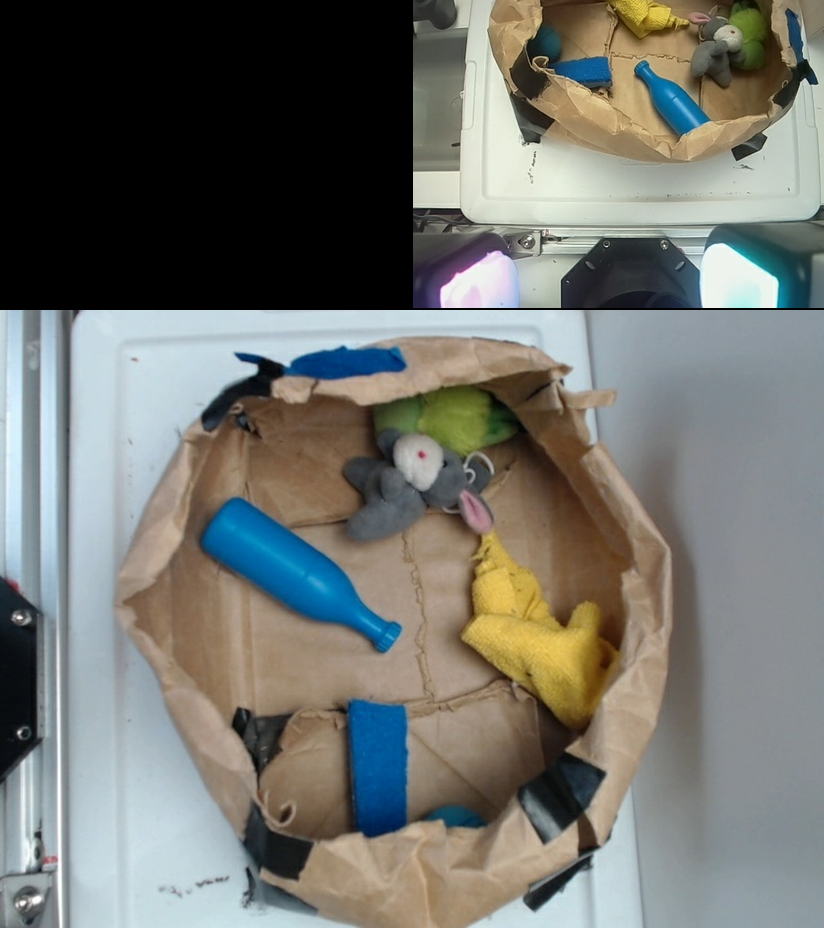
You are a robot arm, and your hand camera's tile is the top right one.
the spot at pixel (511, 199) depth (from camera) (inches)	10.9
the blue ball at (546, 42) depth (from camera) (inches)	10.1
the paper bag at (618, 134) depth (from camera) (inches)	6.4
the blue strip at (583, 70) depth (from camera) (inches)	10.1
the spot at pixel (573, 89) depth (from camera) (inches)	6.3
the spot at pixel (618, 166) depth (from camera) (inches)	11.2
